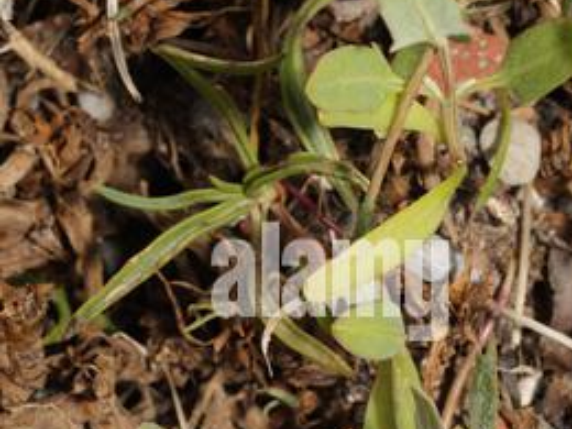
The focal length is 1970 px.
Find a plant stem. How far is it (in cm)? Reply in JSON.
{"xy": [394, 137], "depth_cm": 21.0}
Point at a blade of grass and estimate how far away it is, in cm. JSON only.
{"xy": [298, 64], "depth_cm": 22.1}
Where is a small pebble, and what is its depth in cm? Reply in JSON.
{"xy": [518, 150], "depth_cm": 23.4}
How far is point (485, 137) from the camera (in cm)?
23.2
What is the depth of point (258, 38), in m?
0.231
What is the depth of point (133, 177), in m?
0.244
